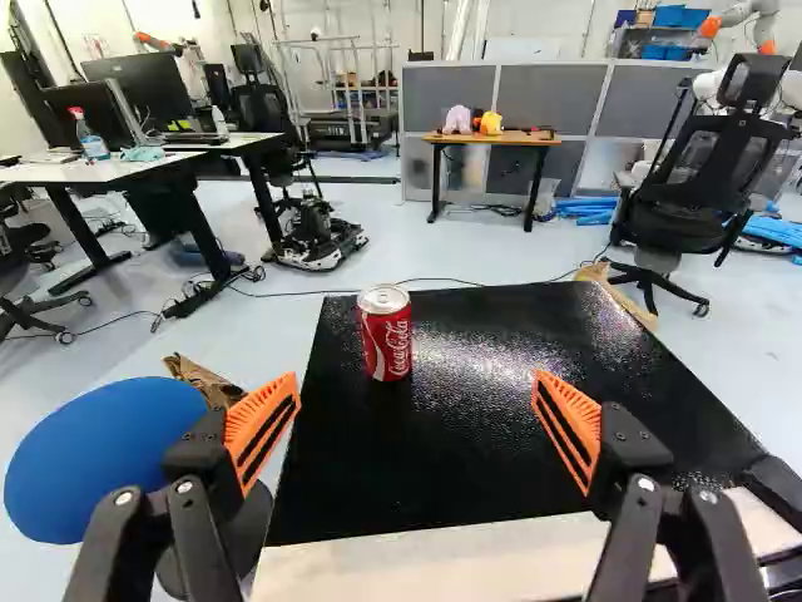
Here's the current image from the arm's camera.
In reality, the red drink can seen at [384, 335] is 5 cm wide.
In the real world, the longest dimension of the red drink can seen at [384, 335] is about 11 cm.
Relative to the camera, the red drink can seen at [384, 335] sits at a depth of 31 cm.
